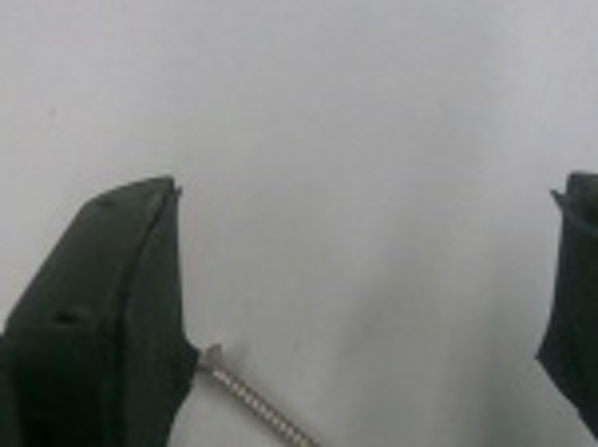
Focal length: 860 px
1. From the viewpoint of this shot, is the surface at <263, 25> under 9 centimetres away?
No.
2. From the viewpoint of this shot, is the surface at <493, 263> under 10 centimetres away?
No.
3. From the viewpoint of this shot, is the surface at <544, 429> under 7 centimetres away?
No.
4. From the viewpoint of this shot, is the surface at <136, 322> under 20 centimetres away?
Yes.
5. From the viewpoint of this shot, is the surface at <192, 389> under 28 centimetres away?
Yes.
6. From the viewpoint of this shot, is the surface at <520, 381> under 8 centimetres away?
No.
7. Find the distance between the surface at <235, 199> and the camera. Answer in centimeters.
About 14.0 centimetres.
